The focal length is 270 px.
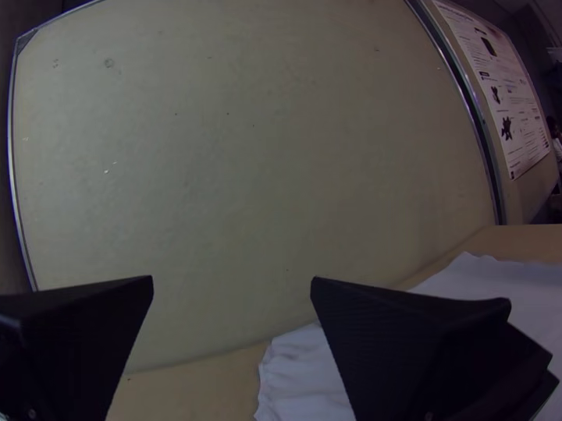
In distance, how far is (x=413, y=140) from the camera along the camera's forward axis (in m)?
0.716

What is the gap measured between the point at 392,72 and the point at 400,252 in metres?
0.543

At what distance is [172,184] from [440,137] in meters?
0.813

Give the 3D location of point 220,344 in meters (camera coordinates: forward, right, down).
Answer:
(0.545, -0.126, 0.306)

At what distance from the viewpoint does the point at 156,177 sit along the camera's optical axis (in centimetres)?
53.1

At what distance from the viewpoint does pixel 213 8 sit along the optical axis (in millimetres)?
590

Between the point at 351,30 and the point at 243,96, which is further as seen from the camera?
the point at 351,30

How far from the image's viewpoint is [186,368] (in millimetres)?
448

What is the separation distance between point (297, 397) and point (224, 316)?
0.294 meters

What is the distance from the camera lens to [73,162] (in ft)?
1.562

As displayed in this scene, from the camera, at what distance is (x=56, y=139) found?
0.463 metres

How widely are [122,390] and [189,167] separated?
494mm

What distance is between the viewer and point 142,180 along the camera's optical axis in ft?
1.713

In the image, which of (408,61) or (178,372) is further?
(408,61)

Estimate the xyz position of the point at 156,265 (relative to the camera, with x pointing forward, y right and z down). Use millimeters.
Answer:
(521, -261, 118)

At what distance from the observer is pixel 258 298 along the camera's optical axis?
0.575m

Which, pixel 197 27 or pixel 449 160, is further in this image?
pixel 449 160

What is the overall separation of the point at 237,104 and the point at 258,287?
1.373 feet

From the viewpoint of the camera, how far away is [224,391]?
14.23 inches

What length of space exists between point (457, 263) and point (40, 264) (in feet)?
3.418

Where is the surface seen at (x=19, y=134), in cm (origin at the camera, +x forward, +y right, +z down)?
(42.8, -66.2, -20.9)

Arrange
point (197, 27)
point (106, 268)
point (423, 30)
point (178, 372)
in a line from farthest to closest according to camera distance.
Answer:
point (423, 30) > point (197, 27) > point (106, 268) > point (178, 372)

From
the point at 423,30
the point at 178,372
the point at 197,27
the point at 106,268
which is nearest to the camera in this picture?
the point at 178,372
